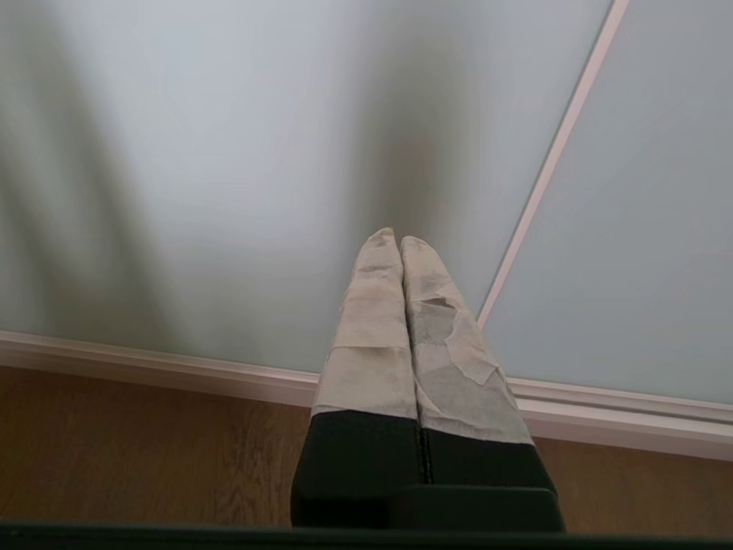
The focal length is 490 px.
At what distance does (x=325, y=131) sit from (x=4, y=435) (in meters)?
0.671

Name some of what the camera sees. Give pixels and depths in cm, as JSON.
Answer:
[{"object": "brown wooden floor", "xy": [73, 442], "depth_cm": 71.7}]

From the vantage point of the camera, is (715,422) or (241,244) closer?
(241,244)

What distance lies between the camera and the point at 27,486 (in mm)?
668

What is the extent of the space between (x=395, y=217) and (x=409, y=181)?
1.89 inches

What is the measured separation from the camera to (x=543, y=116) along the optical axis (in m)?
0.439

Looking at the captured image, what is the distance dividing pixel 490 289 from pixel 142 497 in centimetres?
56.0

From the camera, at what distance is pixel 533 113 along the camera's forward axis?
437mm

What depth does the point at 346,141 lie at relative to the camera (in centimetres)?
47.2

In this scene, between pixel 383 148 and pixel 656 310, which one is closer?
pixel 383 148

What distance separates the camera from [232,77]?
434mm

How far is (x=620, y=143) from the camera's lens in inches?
17.81

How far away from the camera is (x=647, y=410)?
0.782 metres

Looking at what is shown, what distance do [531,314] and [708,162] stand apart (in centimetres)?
25.6

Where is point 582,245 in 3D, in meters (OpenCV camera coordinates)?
(0.235, -0.032, 0.544)

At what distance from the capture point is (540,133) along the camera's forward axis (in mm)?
450

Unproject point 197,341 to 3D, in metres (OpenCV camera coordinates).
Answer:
(-0.254, 0.100, 0.730)

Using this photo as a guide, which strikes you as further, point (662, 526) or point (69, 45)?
point (662, 526)
